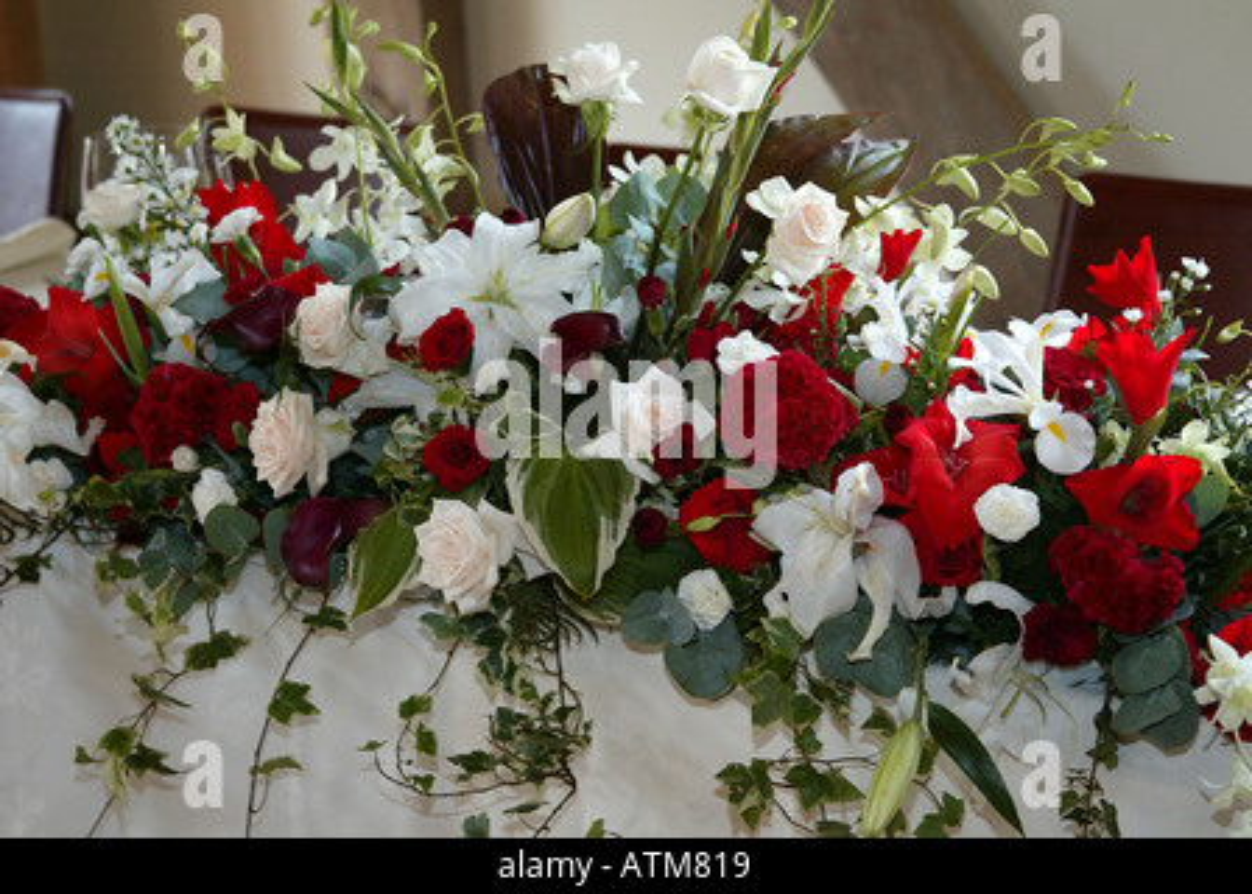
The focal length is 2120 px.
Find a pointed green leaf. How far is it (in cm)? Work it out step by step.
Pixel: (973, 761)
Endpoints: (932, 702), (1024, 833)
Apparent size = sqrt((1024 - 932)^2 + (833 - 702)^2) = 160 px
True size ≈ 11.0 cm
Distance = focal length * true size / apparent size = 2120 * 11.0 / 160 = 145.8 cm
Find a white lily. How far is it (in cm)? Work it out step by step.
Pixel: (493, 286)
Endpoints: (392, 303), (593, 266)
Apparent size = sqrt((593 - 392)^2 + (303 - 266)^2) = 204 px
True size ≈ 15.4 cm
Distance = focal length * true size / apparent size = 2120 * 15.4 / 204 = 160.0 cm
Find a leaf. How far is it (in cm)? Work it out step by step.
Pixel: (537, 141)
Endpoints: (512, 74), (557, 202)
Apparent size = sqrt((557 - 512)^2 + (202 - 74)^2) = 136 px
True size ≈ 11.1 cm
Distance = focal length * true size / apparent size = 2120 * 11.1 / 136 = 173.0 cm
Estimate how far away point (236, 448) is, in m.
1.719
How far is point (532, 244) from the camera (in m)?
1.617
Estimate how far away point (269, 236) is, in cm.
181.9
